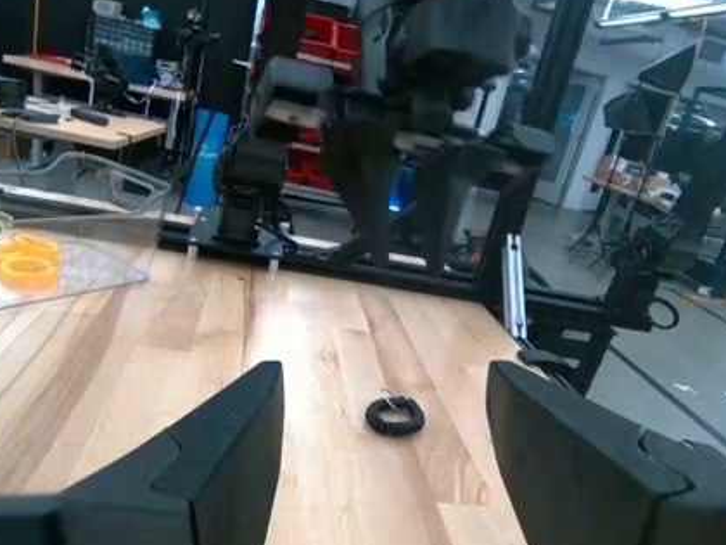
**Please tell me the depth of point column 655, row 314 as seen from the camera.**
About 92.5 cm.

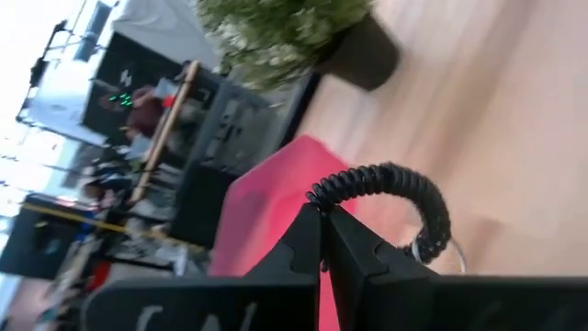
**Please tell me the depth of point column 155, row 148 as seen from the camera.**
About 246.7 cm.

